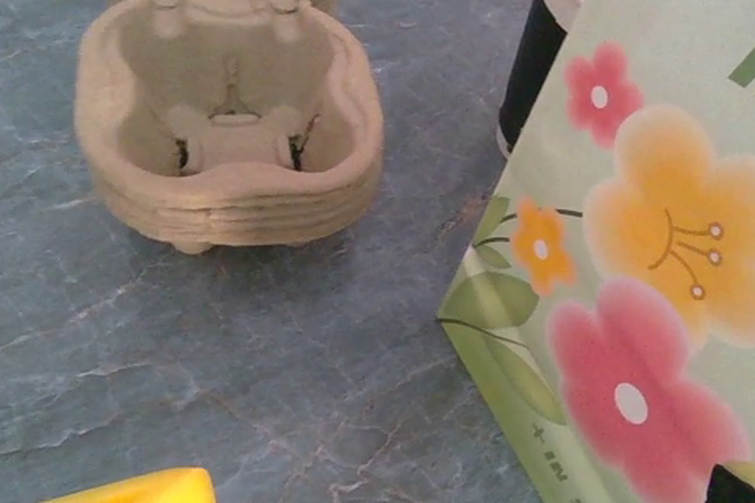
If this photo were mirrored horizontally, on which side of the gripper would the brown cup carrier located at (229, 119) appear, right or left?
Right.
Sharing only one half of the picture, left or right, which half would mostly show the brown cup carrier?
Left.
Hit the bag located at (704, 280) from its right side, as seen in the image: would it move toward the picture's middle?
Yes.
